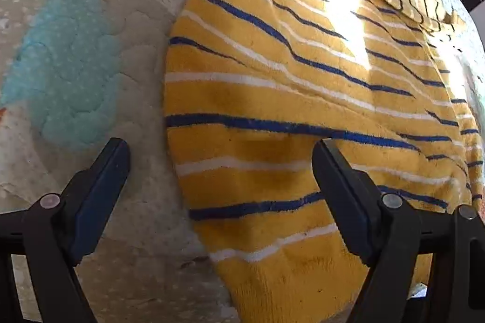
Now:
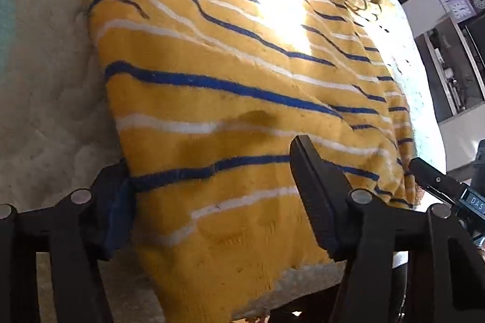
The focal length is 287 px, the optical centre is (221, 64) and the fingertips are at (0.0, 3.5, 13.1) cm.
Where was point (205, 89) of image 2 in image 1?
[299, 135]
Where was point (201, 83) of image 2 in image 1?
[296, 130]
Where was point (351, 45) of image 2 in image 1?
[427, 70]
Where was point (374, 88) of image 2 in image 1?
[448, 113]
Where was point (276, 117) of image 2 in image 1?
[362, 157]
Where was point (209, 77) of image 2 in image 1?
[302, 123]
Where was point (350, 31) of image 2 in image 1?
[426, 56]
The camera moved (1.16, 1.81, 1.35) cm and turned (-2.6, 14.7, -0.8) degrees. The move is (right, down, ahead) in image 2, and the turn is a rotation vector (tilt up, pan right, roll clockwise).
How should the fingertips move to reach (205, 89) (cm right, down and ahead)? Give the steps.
In image 1: (299, 135)
Lens distortion: too large to triangulate
Estimated depth ≈ 12.3 cm
Right of the camera = (x - centre x) · depth / focal length = (205 - 221) · 12.3 / 287 = -0.7 cm
Down from the camera = (y - centre y) · depth / focal length = (89 - 64) · 12.3 / 287 = 1.1 cm
Offset = (right, down, depth) - fingertips = (-0.7, 1.1, 12.3) - (0.0, 3.5, 13.1) = (-0.7, -2.4, -0.8) cm
Is that point where the fingertips would close? no
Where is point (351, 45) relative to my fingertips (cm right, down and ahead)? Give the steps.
In image 1: (427, 70)
Lens distortion: too large to triangulate
Estimated depth ≈ 29.5 cm
Right of the camera ≈ 14.5 cm
Down from the camera ≈ -2.1 cm
Offset = (right, down, depth) - fingertips = (14.5, -2.1, 29.5) - (0.0, 3.5, 13.1) = (14.5, -5.6, 16.4) cm
Is that point where the fingertips would close? no
